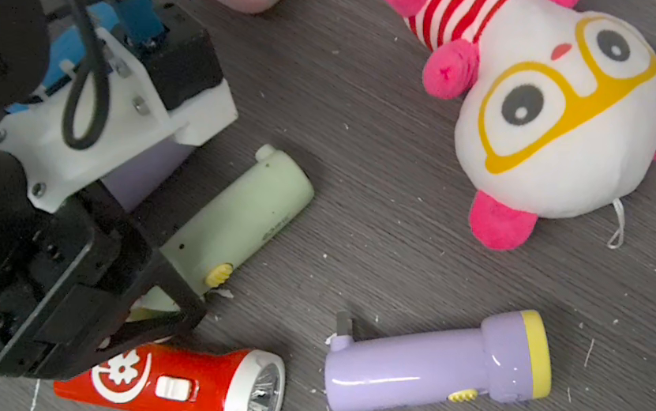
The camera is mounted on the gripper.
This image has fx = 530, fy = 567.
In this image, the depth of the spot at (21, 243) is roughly 0.231m.
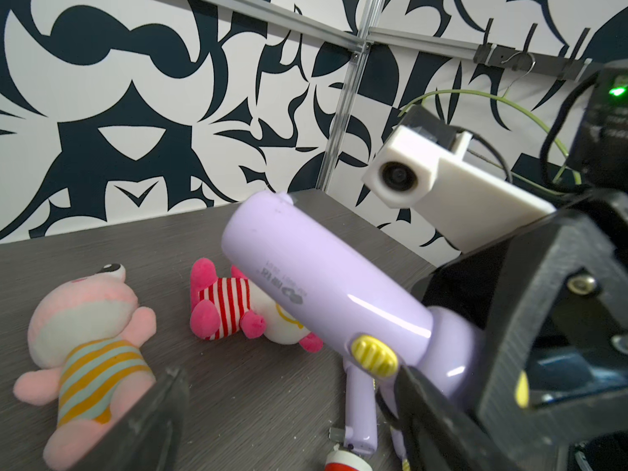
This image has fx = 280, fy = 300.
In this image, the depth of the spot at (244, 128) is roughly 0.676m.
